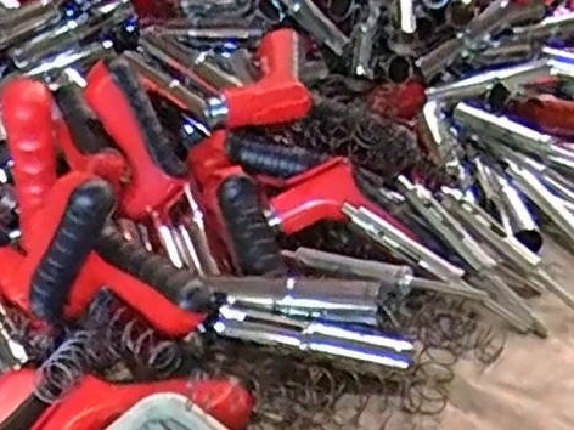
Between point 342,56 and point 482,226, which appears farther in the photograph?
point 342,56

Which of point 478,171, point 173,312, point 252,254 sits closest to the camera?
point 173,312

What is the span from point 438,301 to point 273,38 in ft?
0.96

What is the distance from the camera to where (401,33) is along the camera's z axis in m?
0.75

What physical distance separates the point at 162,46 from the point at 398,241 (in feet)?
0.98

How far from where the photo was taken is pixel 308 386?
0.49 meters

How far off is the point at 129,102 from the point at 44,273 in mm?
145

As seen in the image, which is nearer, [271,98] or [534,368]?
[534,368]

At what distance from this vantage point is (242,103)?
64.0cm

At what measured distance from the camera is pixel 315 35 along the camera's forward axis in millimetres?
751

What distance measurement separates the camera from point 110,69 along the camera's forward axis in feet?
1.89

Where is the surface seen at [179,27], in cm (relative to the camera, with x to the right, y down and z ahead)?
(-10.5, -18.4, 76.1)

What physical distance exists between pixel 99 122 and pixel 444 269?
0.28 meters

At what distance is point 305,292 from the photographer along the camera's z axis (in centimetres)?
52.3

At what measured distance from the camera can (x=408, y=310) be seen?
0.54 m

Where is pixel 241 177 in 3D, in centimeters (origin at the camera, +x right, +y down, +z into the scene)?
(-3.4, -2.7, 57.5)

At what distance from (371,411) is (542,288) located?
0.17 metres

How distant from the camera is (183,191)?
0.63 meters

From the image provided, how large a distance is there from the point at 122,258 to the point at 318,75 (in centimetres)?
31.0

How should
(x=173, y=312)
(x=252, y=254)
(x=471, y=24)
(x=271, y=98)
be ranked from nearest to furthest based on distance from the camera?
(x=173, y=312) → (x=252, y=254) → (x=271, y=98) → (x=471, y=24)

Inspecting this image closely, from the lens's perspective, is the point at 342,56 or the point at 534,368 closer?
the point at 534,368

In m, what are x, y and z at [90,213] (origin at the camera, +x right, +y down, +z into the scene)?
(-0.126, -0.001, 0.500)

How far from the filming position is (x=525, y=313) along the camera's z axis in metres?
0.55
